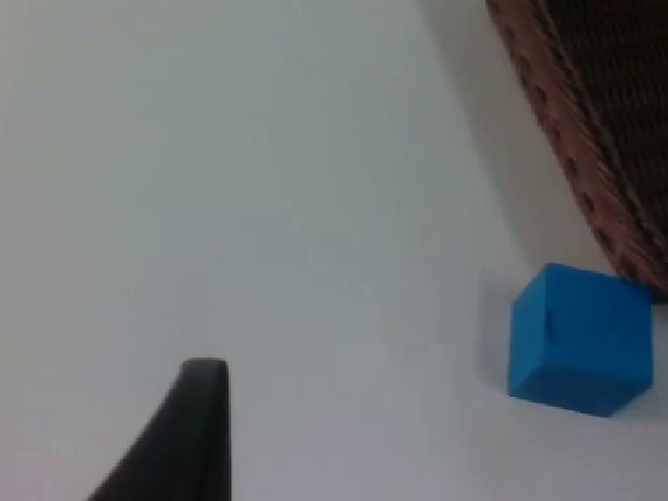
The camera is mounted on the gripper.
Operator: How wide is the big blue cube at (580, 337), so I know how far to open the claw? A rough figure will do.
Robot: About 0.07 m
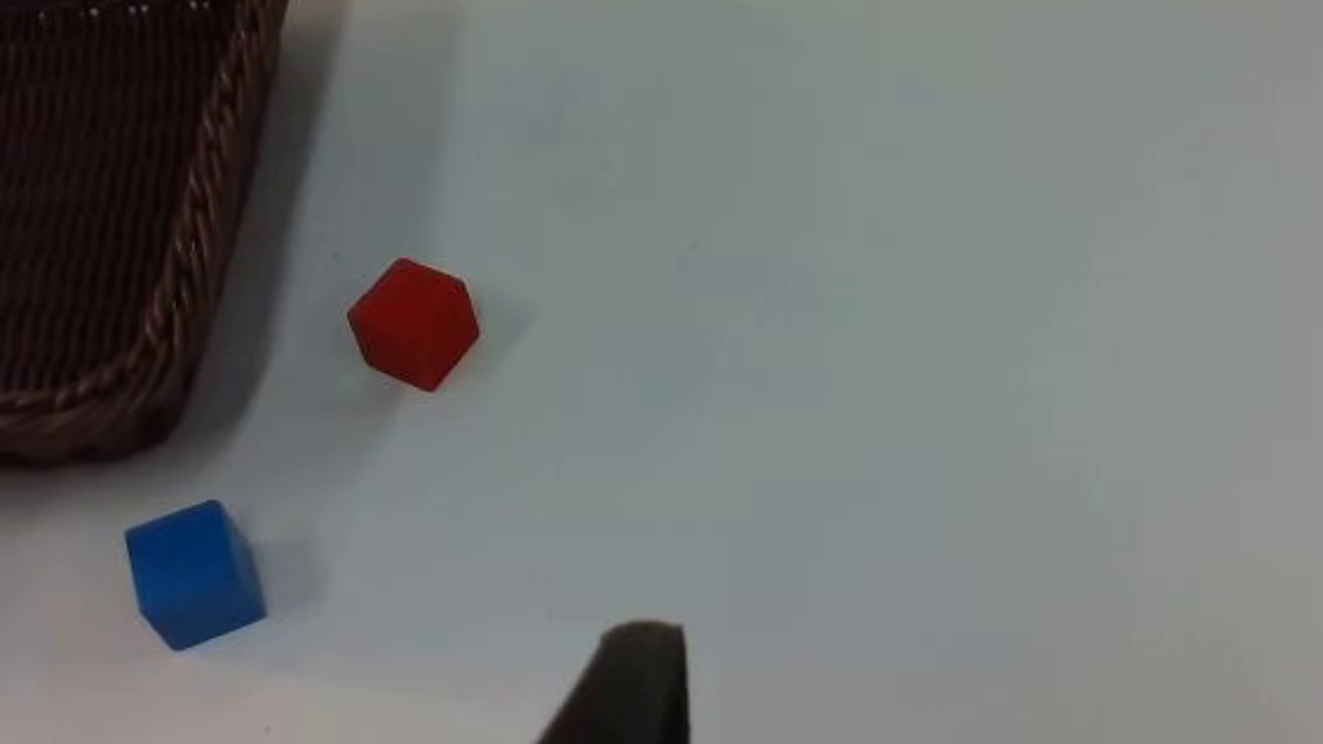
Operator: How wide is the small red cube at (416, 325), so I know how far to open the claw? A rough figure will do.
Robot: About 0.04 m
